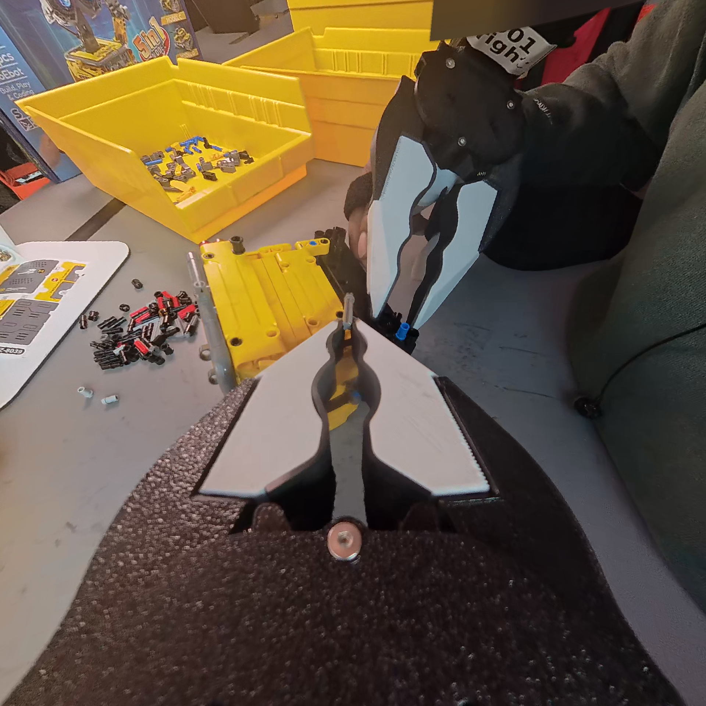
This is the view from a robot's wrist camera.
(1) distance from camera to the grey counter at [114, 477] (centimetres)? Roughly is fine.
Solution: approx. 20 centimetres
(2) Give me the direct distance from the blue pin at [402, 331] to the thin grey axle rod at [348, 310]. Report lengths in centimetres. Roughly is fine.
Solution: approx. 3 centimetres
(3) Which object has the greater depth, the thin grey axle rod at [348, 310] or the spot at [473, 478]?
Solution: the thin grey axle rod at [348, 310]
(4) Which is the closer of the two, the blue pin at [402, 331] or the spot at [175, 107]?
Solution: the blue pin at [402, 331]
